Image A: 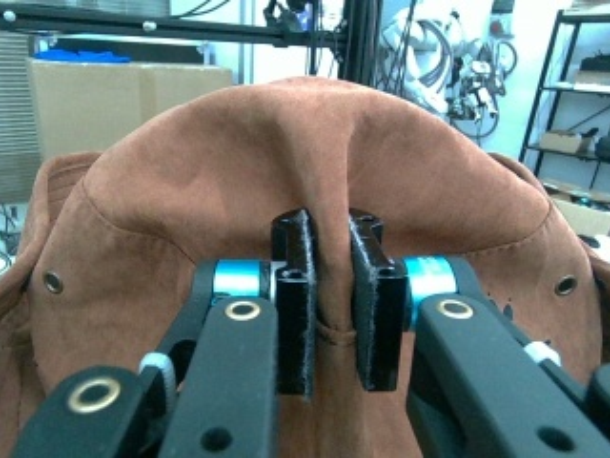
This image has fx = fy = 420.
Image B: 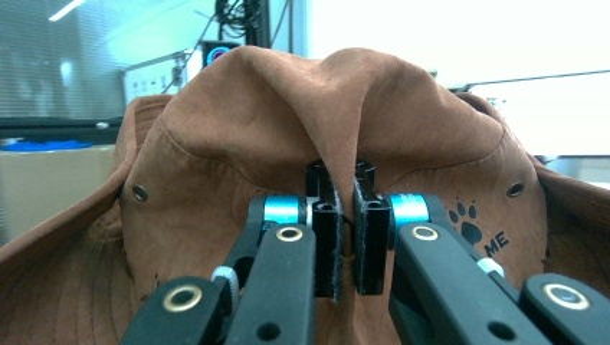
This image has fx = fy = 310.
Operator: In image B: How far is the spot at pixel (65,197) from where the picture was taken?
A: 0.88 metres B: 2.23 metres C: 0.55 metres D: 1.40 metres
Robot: D
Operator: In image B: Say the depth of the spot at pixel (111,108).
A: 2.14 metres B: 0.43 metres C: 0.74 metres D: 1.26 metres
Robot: A
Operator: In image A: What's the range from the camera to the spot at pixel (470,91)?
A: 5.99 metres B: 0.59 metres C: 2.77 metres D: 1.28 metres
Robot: C
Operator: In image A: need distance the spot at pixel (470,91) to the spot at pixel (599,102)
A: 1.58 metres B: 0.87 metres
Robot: B
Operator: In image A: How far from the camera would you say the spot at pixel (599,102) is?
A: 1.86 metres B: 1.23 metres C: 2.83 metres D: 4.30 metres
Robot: C
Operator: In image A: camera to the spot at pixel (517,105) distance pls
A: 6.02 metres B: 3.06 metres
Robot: B
